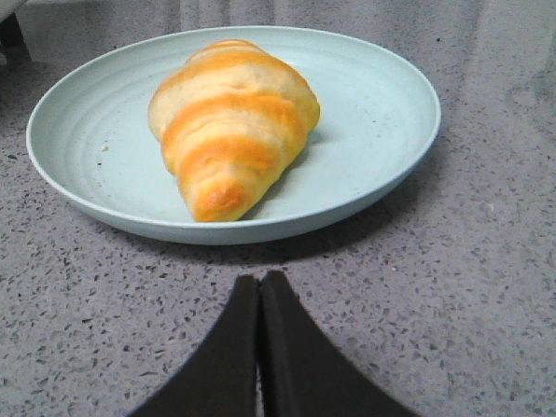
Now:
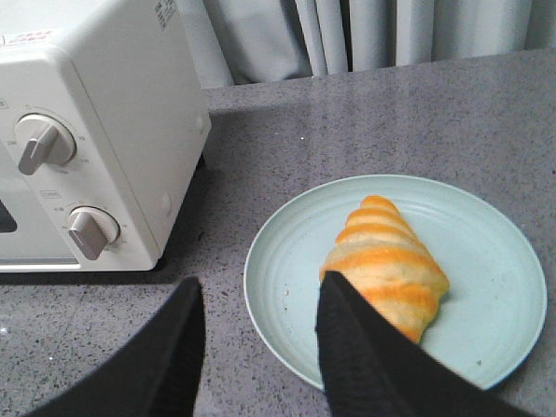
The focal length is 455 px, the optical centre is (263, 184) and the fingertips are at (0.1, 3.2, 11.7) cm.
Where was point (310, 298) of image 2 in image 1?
[137, 153]
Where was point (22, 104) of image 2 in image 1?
out of view
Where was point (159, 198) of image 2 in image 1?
out of view
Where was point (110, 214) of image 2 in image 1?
out of view
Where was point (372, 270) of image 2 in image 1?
[215, 76]
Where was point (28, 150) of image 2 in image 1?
out of view
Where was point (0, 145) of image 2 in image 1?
out of view
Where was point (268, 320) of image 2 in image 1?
[66, 171]
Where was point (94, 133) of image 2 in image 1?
out of view
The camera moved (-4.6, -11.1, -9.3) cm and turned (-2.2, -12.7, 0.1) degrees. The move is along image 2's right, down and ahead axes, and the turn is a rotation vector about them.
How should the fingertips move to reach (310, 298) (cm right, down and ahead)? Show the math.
Match in image 1: (137, 153)
Lens distortion: small
Corrected for the turn = (137, 153) rotated by (2.2, 12.7, -0.1) degrees = (241, 137)
Disparity in y = 137 − 298 = -161 px
Pixels from centre = 137 − 184 = -47 px
Depth = (focal length × move down − pixels from centre × move ahead) / disparity = (455 × (-11.1) − (-47) × (-9.3)) / (-161) = (-5050.5 − 437.1) / (-161) = -5487.6 / (-161) = 34.1 cm
Right of the camera = (x − centre x) × depth / focal length = (310 − 263) × 34.1 / 455 = 3.5 cm
Down from the camera = (y − centre y) × depth / focal length = (298 − 184) × 34.1 / 455 = 8.5 cm
Offset = (right, down, depth) − fingertips = (3.5, 8.5, 34.1) − (0.1, 3.2, 11.7) = (3.4, 5.3, 22.4) cm
Would the fingertips close on that exact spot? no
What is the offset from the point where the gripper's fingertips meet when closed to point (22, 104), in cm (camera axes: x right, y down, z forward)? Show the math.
Match in image 1: out of view, so can't triangulate
Depth by eye ≈ 27.3 cm
Right of the camera ≈ -14.2 cm
Down from the camera ≈ -4.7 cm
Offset = (right, down, depth) − fingertips = (-14.2, -4.7, 27.3) − (0.1, 3.2, 11.7) = (-14.3, -7.9, 15.6) cm
Would the fingertips close on that exact spot? no
